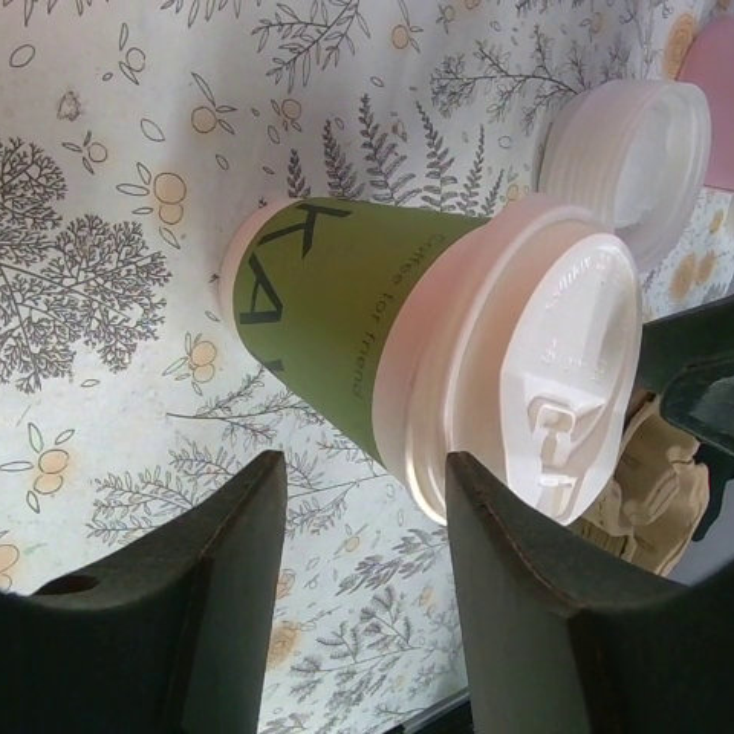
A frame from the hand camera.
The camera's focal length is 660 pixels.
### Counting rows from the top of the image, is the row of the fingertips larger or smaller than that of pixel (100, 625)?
The row number is smaller for the fingertips.

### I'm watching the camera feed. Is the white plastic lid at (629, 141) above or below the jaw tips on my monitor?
In the photo, the white plastic lid at (629, 141) is above the jaw tips.

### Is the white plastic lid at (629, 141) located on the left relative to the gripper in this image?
No

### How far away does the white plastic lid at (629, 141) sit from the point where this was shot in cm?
About 29.4 centimeters from the camera.

